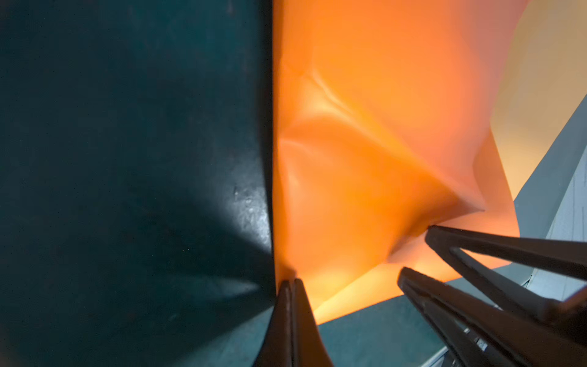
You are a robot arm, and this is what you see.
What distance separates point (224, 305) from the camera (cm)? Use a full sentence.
The camera is separated from point (224, 305) by 8.0 centimetres.
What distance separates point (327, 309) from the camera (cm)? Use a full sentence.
The camera is separated from point (327, 309) by 11.4 centimetres.
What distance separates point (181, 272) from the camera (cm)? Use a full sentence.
The camera is separated from point (181, 272) by 6.8 centimetres.
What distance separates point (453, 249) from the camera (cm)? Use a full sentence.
The camera is separated from point (453, 249) by 11.9 centimetres.
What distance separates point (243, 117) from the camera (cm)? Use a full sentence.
The camera is separated from point (243, 117) by 6.6 centimetres.
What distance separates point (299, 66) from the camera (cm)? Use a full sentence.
The camera is separated from point (299, 66) by 6.8 centimetres.
